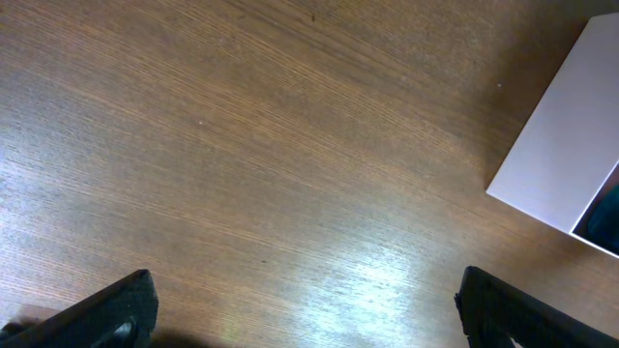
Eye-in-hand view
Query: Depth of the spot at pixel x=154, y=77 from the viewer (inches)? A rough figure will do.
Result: 9 inches
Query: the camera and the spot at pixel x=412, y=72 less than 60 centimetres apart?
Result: yes
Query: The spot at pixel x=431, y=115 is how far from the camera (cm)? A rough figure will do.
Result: 29 centimetres
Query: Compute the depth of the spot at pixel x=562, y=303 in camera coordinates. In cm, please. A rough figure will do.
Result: 41 centimetres
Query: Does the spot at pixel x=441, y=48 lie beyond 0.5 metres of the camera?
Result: no
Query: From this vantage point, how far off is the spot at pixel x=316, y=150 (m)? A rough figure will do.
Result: 0.28 metres
